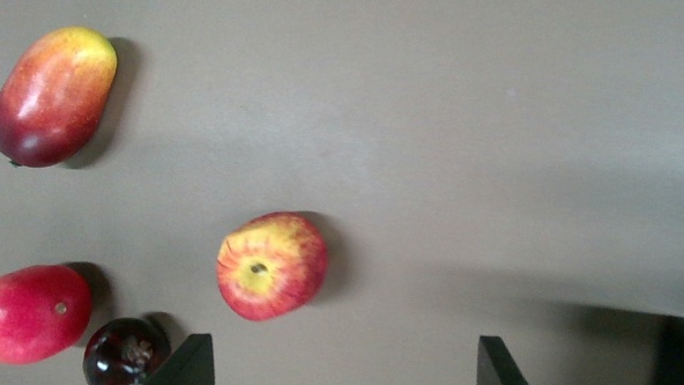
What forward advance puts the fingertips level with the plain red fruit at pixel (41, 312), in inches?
Close to 6.3 in.
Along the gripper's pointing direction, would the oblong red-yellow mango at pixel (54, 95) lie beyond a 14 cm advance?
Yes
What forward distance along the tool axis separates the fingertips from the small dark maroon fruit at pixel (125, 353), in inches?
Close to 6.1 in.
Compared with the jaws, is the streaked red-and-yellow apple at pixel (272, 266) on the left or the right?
Left, that's it.
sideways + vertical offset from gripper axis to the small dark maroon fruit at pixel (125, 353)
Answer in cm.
You'd move 17.2 cm left and 7.1 cm down.
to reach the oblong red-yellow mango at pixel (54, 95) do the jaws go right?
No
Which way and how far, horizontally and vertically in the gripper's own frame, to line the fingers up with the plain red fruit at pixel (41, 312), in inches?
Move the gripper 9.3 in left and 1.7 in down.
